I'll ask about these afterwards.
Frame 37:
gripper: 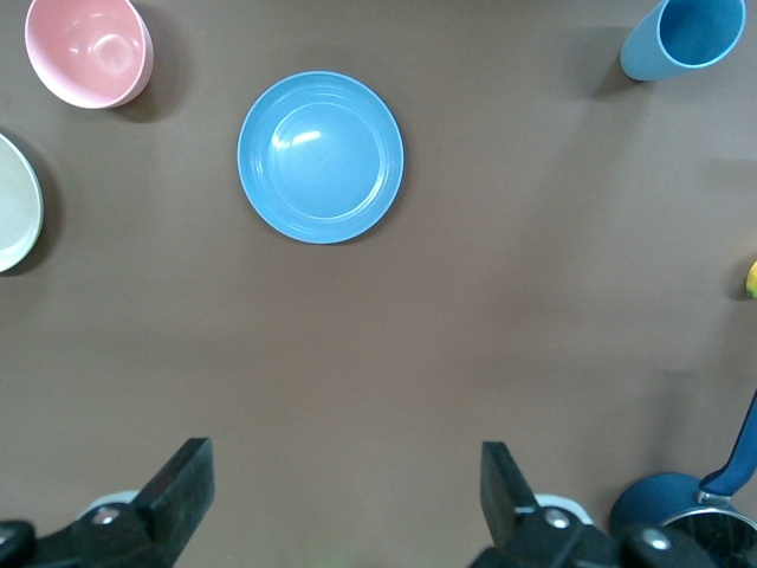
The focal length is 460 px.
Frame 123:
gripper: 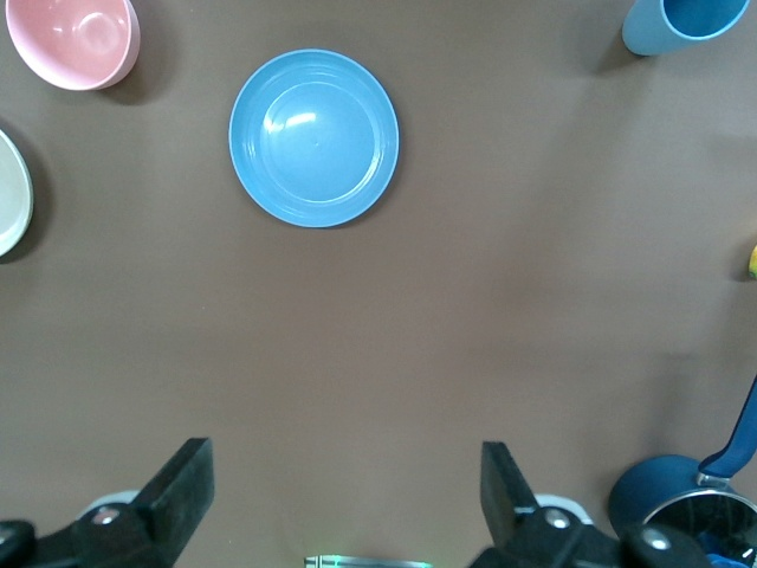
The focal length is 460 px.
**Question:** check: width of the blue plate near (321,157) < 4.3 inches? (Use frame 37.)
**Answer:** No.

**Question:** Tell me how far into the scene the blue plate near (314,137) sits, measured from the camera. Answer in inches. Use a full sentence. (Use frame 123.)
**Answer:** The camera is separated from the blue plate near (314,137) by 21.5 inches.

